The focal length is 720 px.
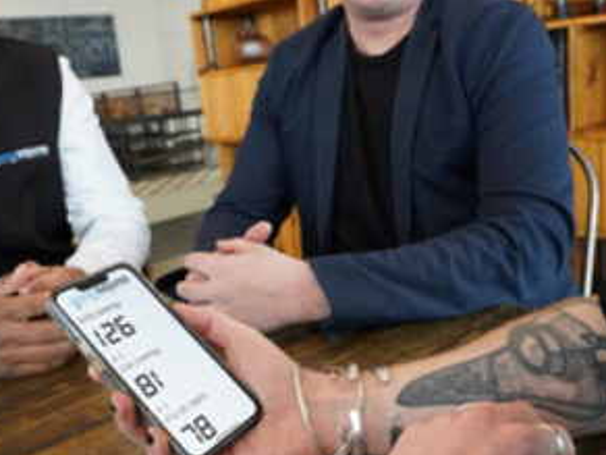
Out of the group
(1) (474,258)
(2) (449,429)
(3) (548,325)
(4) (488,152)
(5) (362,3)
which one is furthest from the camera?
(5) (362,3)

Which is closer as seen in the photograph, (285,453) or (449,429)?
(449,429)

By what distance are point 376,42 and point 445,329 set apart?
0.85 metres

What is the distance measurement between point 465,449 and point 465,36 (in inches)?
41.5

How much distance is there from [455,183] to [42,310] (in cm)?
81

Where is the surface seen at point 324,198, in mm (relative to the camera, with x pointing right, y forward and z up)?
(51, 1603, 65)

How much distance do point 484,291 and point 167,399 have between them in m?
0.57

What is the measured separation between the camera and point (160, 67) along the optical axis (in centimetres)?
1497

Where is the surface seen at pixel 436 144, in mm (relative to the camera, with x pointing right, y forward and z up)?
(267, 1410, 164)

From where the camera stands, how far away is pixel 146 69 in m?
14.7

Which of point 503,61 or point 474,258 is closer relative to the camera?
point 474,258

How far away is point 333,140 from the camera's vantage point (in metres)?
1.59

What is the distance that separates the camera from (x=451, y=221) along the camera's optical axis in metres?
1.46

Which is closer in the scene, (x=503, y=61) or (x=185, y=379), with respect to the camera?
(x=185, y=379)

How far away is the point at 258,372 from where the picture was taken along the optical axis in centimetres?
73

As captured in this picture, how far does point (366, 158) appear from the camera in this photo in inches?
63.5

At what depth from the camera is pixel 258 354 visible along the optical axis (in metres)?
0.74

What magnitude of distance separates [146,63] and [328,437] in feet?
48.5

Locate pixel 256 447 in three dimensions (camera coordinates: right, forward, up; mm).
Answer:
(-42, 657, -202)

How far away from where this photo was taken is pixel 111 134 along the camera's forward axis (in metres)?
10.8

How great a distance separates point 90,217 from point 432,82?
908 mm

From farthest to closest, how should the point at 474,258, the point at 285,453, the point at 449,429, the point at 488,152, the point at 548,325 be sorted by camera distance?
1. the point at 488,152
2. the point at 474,258
3. the point at 548,325
4. the point at 285,453
5. the point at 449,429

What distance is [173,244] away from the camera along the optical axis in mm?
5561
